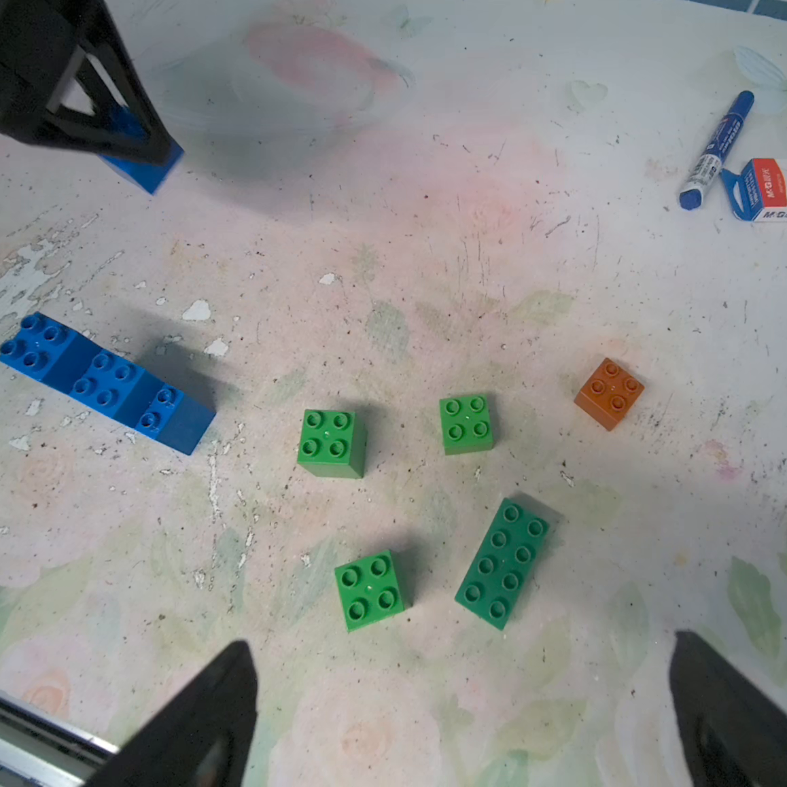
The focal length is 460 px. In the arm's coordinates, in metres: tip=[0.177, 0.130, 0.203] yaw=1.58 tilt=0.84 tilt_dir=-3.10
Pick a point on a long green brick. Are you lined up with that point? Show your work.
Long green brick: pixel (497, 575)
Going straight down, the gripper lands at: (464, 611)
Offset right in the picture ≈ 0.019 m
Offset up in the picture ≈ 0.019 m
Picture right, in the arm's axes = (cos(yaw), sin(yaw)) = (cos(1.58), sin(1.58)) = (-0.009, 1.000)
Picture up, in the arm's axes = (-sin(yaw), cos(yaw)) = (-1.000, -0.009)
Move = offset right × picture right + offset up × picture up = 0.019 × (-0.009, 1.000) + 0.019 × (-1.000, -0.009) = (-0.019, 0.019) m
Goal = tip + move = (0.177, 0.130) + (-0.019, 0.019) = (0.158, 0.149) m
Distance to move = √((-0.019)² + 0.019²) = 0.027 m
Lined up (within 0.02 m)? 0.027 ≥ 0.02, so no
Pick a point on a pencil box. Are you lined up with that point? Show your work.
Pencil box: pixel (782, 187)
Going straight down, the gripper lands at: (464, 611)
Offset right in the picture ≈ 0.247 m
Offset up in the picture ≈ 0.283 m
Picture right, in the arm's axes = (cos(yaw), sin(yaw)) = (cos(1.58), sin(1.58)) = (-0.009, 1.000)
Picture up, in the arm's axes = (-sin(yaw), cos(yaw)) = (-1.000, -0.009)
Move = offset right × picture right + offset up × picture up = 0.247 × (-0.009, 1.000) + 0.283 × (-1.000, -0.009) = (-0.285, 0.244) m
Goal = tip + move = (0.177, 0.130) + (-0.285, 0.244) = (-0.108, 0.374) m
Distance to move = √((-0.285)² + 0.244²) = 0.375 m
Lined up (within 0.02 m)? 0.375 ≥ 0.02, so no
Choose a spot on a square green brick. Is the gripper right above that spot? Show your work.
Square green brick: pixel (365, 578)
Going straight down, the gripper lands at: (464, 611)
Offset right in the picture ≈ -0.053 m
Offset up in the picture ≈ 0.015 m
Picture right, in the arm's axes = (cos(yaw), sin(yaw)) = (cos(1.58), sin(1.58)) = (-0.009, 1.000)
Picture up, in the arm's axes = (-sin(yaw), cos(yaw)) = (-1.000, -0.009)
Move = offset right × picture right + offset up × picture up = -0.053 × (-0.009, 1.000) + 0.015 × (-1.000, -0.009) = (-0.015, -0.053) m
Goal = tip + move = (0.177, 0.130) + (-0.015, -0.053) = (0.162, 0.077) m
Distance to move = √((-0.015)² + (-0.053)²) = 0.055 m
Lined up (within 0.02 m)? 0.055 ≥ 0.02, so no
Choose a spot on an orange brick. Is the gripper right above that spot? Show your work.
Orange brick: pixel (610, 391)
Going straight down, the gripper lands at: (464, 611)
Offset right in the picture ≈ 0.096 m
Offset up in the picture ≈ 0.124 m
Picture right, in the arm's axes = (cos(yaw), sin(yaw)) = (cos(1.58), sin(1.58)) = (-0.009, 1.000)
Picture up, in the arm's axes = (-sin(yaw), cos(yaw)) = (-1.000, -0.009)
Move = offset right × picture right + offset up × picture up = 0.096 × (-0.009, 1.000) + 0.124 × (-1.000, -0.009) = (-0.125, 0.095) m
Goal = tip + move = (0.177, 0.130) + (-0.125, 0.095) = (0.052, 0.225) m
Distance to move = √((-0.125)² + 0.095²) = 0.157 m
Lined up (within 0.02 m)? 0.157 ≥ 0.02, so no
